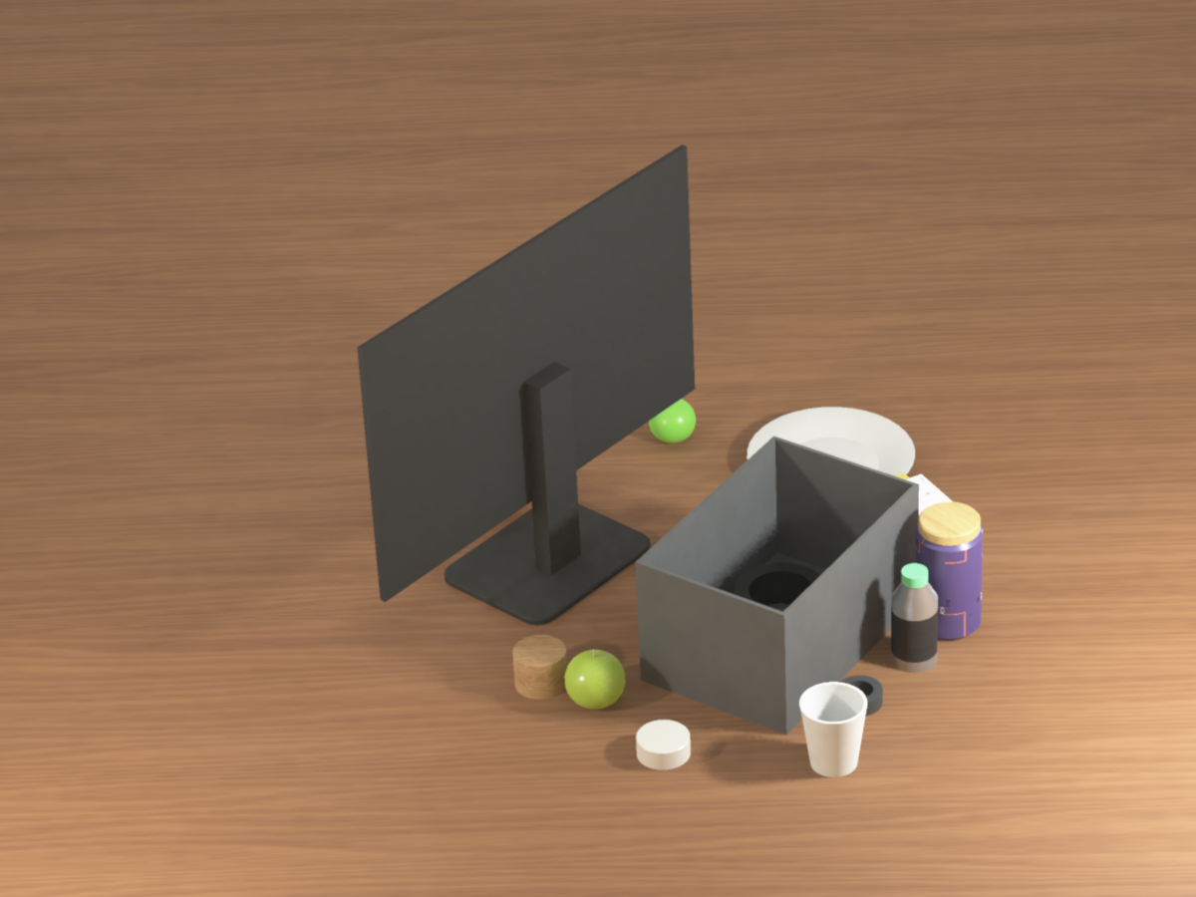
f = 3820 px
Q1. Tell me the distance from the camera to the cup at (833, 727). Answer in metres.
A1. 4.24

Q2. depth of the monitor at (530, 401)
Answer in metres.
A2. 4.49

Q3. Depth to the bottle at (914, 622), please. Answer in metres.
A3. 4.40

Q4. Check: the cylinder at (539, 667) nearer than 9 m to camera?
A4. yes

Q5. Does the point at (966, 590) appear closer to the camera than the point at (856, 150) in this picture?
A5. yes

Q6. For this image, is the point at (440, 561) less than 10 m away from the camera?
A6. yes

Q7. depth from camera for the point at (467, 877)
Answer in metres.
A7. 4.18

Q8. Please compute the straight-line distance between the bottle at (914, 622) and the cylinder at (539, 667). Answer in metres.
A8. 0.44

